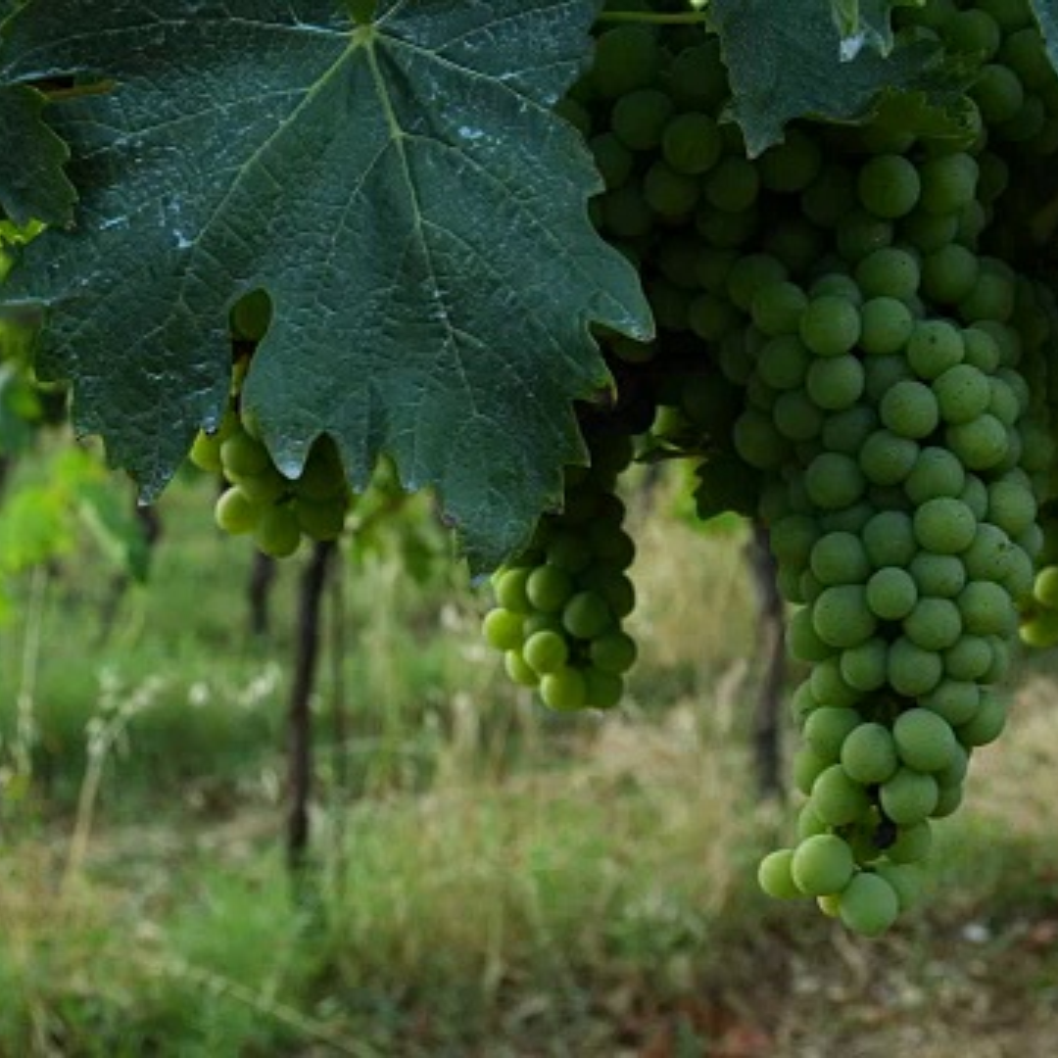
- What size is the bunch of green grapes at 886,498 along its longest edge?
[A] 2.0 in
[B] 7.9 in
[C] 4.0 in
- B
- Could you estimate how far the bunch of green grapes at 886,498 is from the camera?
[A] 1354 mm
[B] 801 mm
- B
